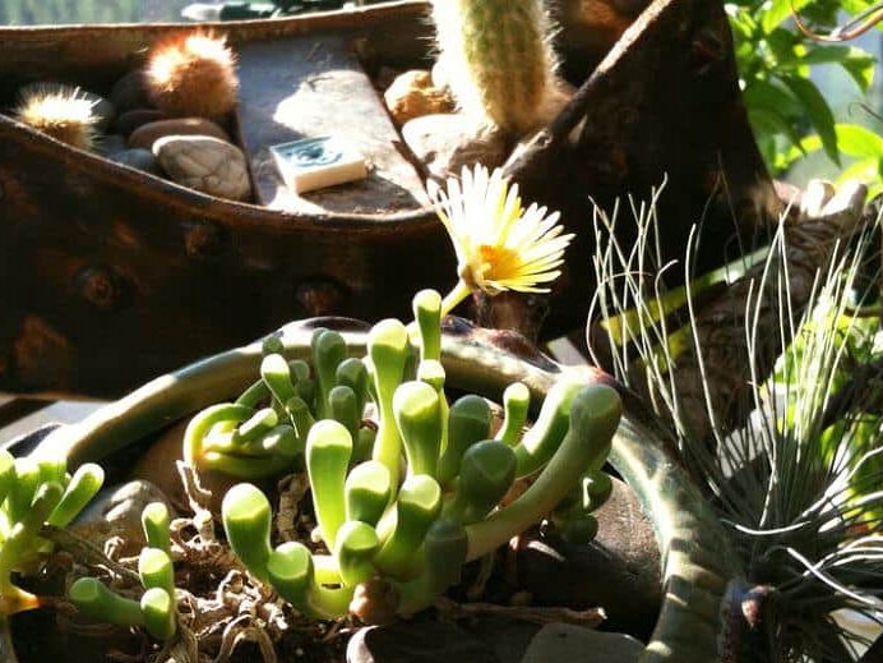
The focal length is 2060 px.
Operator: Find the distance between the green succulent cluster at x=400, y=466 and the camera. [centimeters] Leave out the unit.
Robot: 44.4
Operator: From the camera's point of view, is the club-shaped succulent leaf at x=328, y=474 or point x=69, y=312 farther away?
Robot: point x=69, y=312
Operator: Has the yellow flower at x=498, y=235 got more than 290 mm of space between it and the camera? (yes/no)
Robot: yes
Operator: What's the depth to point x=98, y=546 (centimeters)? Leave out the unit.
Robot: 45.1
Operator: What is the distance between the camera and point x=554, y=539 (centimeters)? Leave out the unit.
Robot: 45.7
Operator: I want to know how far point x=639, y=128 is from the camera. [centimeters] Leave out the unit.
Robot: 67.7
